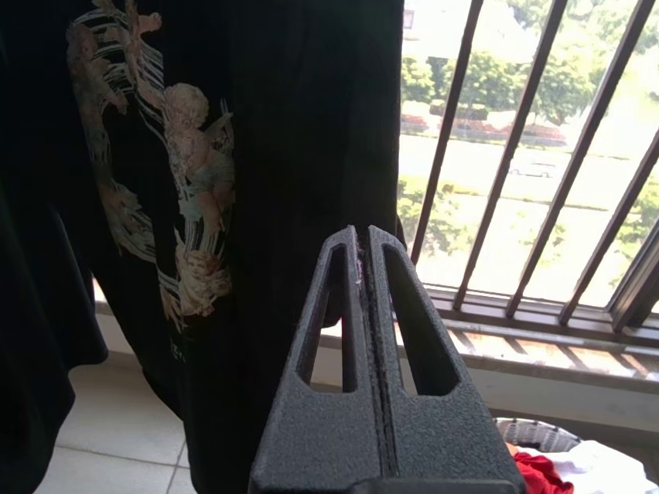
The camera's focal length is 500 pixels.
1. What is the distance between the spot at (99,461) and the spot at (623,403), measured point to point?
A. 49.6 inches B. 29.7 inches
A. 49.6 inches
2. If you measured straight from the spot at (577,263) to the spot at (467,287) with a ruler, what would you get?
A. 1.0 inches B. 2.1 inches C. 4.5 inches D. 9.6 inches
D. 9.6 inches
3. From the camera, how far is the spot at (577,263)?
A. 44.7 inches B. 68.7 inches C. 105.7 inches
A. 44.7 inches
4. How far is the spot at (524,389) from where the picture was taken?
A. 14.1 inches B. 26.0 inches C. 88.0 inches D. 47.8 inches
D. 47.8 inches
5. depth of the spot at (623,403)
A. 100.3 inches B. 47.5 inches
B. 47.5 inches
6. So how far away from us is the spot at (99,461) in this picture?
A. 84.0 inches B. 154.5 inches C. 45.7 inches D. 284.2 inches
C. 45.7 inches
